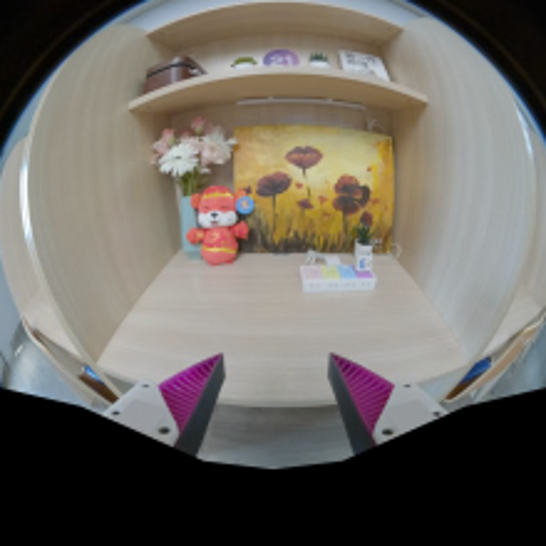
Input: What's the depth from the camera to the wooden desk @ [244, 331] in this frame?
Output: 40.5 cm
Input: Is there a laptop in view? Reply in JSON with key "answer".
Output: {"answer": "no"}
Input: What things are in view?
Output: Flowers in a vase, red plush toy, poppy painting, small potted plant, pastel-topped white item, brown case
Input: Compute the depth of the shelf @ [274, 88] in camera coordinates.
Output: 40.7 cm
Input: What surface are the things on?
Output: Light wooden desk with shelves above
